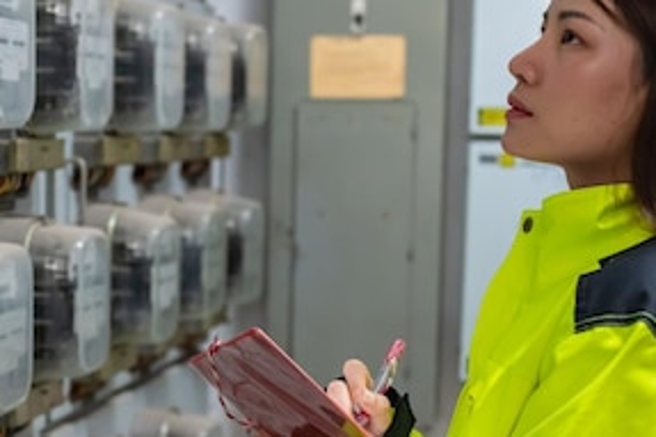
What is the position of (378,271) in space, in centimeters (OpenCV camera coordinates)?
(12, 13, 339)

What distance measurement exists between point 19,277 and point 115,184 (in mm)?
784

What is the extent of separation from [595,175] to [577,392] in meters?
0.29

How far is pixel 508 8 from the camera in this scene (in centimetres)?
326

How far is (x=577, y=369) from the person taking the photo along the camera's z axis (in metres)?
1.32

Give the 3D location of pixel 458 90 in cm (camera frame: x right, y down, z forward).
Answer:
(32, -31, 346)

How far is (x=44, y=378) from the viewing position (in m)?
2.12

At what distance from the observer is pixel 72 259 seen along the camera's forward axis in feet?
6.93

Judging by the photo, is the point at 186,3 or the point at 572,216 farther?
the point at 186,3

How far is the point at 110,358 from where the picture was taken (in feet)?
8.42

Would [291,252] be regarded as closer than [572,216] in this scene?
No

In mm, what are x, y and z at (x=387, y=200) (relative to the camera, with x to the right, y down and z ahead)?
(143, -44, 3392)

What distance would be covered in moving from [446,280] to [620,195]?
6.74 feet

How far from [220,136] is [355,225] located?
448mm

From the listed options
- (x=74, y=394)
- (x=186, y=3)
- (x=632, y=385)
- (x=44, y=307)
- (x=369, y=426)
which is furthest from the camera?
(x=186, y=3)

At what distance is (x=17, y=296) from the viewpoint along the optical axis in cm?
186

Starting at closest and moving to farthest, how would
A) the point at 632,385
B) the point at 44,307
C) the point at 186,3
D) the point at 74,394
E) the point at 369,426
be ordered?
the point at 632,385 < the point at 369,426 < the point at 44,307 < the point at 74,394 < the point at 186,3

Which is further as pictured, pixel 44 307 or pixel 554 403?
pixel 44 307

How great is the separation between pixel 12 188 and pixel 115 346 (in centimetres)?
48

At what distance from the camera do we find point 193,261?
2.78m

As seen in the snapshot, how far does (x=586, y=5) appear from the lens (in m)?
1.47

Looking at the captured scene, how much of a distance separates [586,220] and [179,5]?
1.78m

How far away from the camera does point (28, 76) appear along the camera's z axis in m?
1.92
